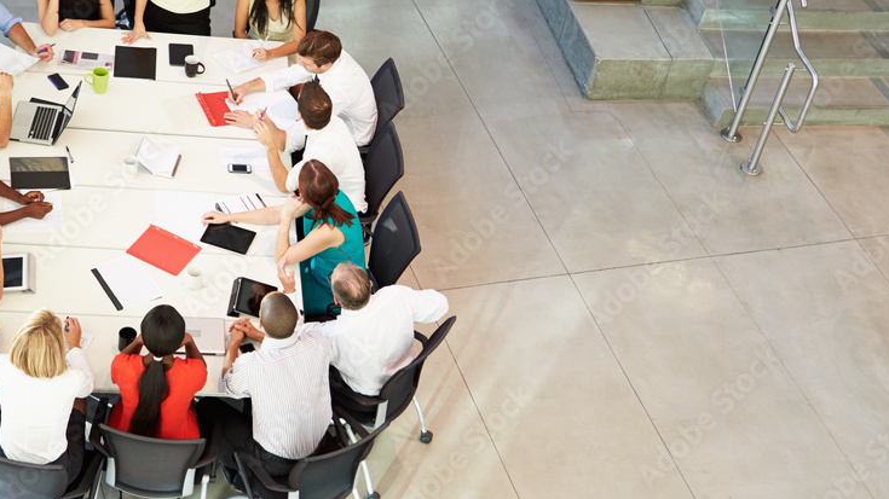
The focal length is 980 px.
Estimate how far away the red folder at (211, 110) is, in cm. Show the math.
Edge pixels: (213, 92), (213, 126)
True size ≈ 18.2 cm
Size in pixels = 126 − 92 = 34 px
Depth = focal length × true size / size in pixels = 980 × 18.2 / 34 = 524.6 cm
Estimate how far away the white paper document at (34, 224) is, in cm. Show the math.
Edge pixels: (5, 226), (63, 226)
True size ≈ 26.3 cm
Size in pixels = 63 − 5 = 58 px
Depth = focal length × true size / size in pixels = 980 × 26.3 / 58 = 444.4 cm
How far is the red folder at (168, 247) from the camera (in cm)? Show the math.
Edge pixels: (126, 252), (200, 248)
True size ≈ 33.7 cm
Size in pixels = √((200 − 126)² + (252 − 248)²) = 74 px
Depth = focal length × true size / size in pixels = 980 × 33.7 / 74 = 446.3 cm
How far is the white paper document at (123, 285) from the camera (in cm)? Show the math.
Edge pixels: (113, 259), (142, 303)
True size ≈ 23.1 cm
Size in pixels = √((142 − 113)² + (303 − 259)²) = 53 px
Depth = focal length × true size / size in pixels = 980 × 23.1 / 53 = 427.1 cm
